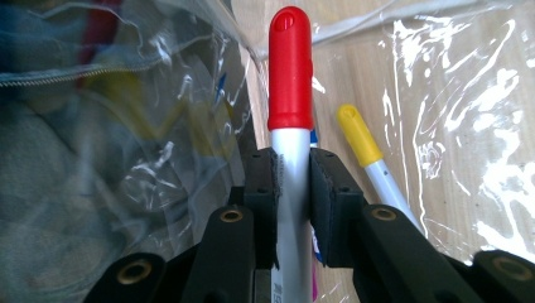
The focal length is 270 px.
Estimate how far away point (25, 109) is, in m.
0.218
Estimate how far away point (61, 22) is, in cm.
27.7
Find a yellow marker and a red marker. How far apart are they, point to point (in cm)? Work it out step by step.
Yellow marker: at (369, 154), depth ≈ 19.1 cm
Red marker: at (290, 123), depth ≈ 10.7 cm
Gap across the image ≈ 6.3 cm
Depth gap = 19.1 - 10.7 = 8.4 cm
Distance = √(gap across the image² + depth gap²) = √(6.3² + 8.4²) = 10.5 cm
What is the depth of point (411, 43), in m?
0.197
